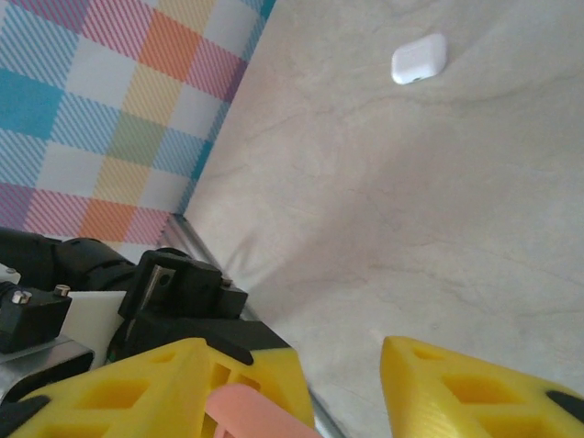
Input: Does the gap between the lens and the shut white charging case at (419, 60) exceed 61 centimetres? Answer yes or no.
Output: no
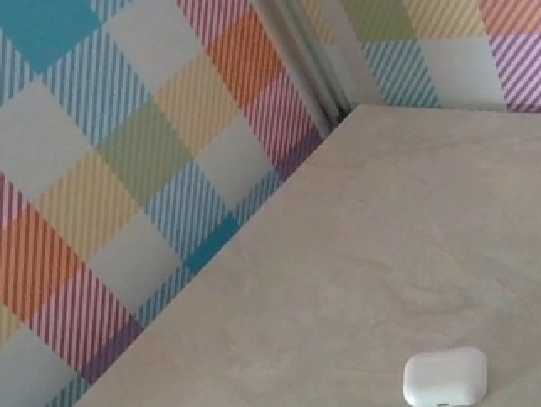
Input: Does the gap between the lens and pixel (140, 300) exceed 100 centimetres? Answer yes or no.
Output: no
